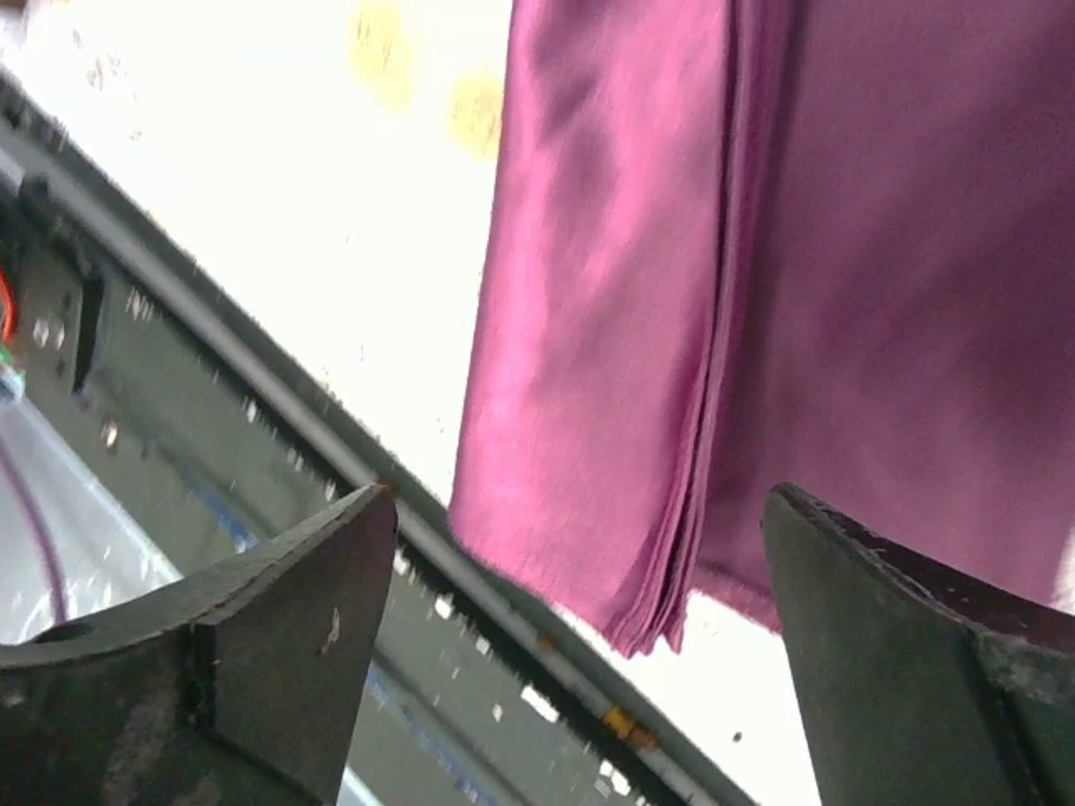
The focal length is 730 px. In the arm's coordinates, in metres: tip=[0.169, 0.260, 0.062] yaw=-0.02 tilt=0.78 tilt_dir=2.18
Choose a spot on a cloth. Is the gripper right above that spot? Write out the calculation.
Cloth: at (849, 200)
Going straight down, the gripper lands at: (658, 448)
Offset right in the picture ≈ 0.038 m
Offset up in the picture ≈ 0.060 m
Picture right, in the arm's axes = (cos(yaw), sin(yaw)) = (cos(-0.02), sin(-0.02)) = (1.000, -0.020)
Picture up, in the arm's axes = (-sin(yaw), cos(yaw)) = (0.020, 1.000)
Move = offset right × picture right + offset up × picture up = 0.038 × (1.000, -0.020) + 0.060 × (0.020, 1.000) = (0.039, 0.059) m
Goal = tip + move = (0.169, 0.260) + (0.039, 0.059) = (0.208, 0.319) m
Length of the move = √(0.039² + 0.059²) = 0.071 m
Lined up (within 0.02 m)? 0.071 ≥ 0.02, so no
